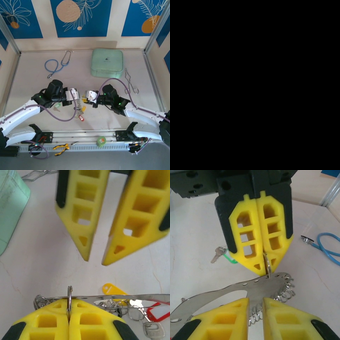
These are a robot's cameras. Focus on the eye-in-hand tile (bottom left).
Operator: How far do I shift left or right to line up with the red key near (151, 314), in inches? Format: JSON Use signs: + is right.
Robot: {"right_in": 4.9}
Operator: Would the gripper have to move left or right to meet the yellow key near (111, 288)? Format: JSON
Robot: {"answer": "right"}
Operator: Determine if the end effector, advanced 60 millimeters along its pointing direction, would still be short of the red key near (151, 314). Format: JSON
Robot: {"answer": true}
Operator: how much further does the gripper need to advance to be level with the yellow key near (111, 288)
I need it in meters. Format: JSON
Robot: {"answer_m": 0.121}
